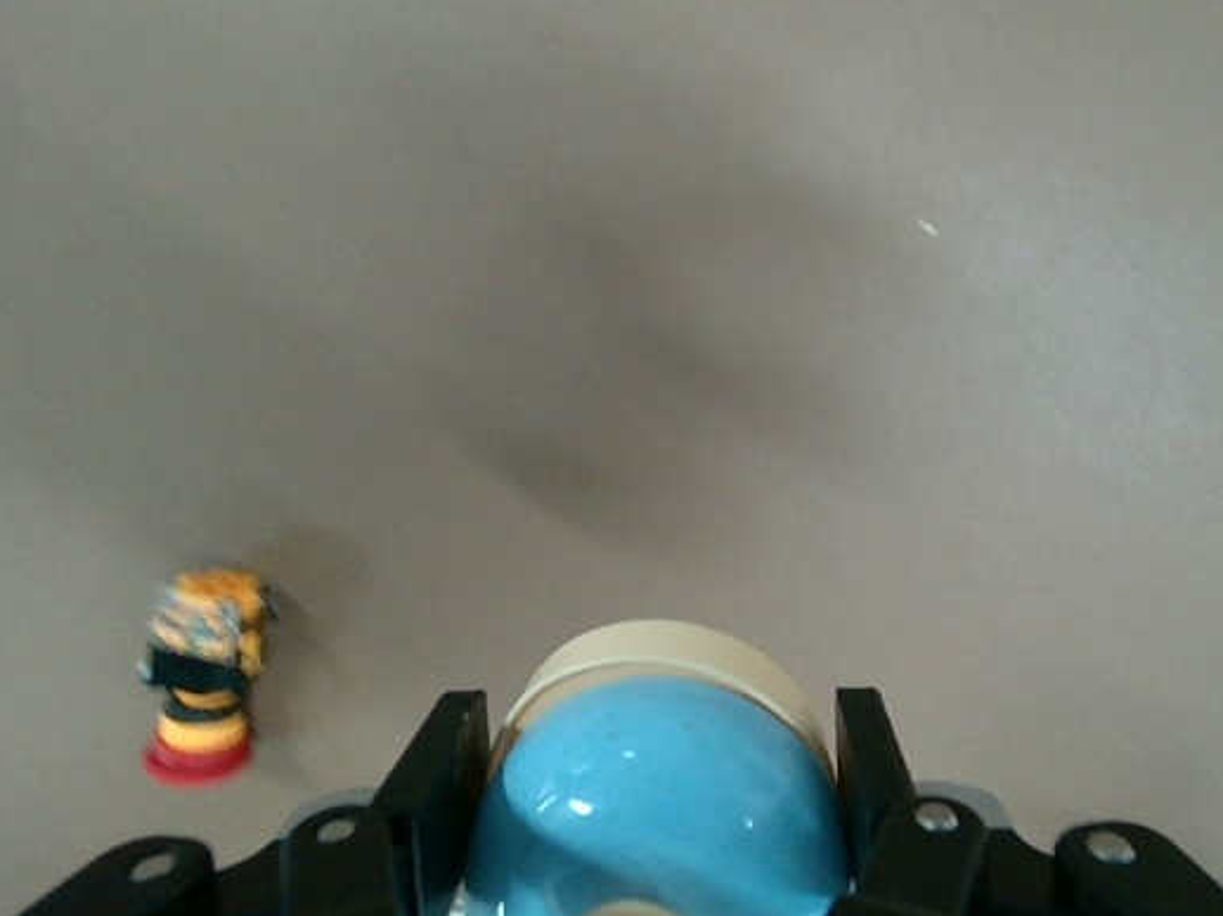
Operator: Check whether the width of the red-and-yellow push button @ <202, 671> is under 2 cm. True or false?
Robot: false
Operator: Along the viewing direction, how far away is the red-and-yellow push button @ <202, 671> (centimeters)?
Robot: approximately 34.4 cm
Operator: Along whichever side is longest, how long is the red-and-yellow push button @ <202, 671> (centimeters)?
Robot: approximately 8.1 cm
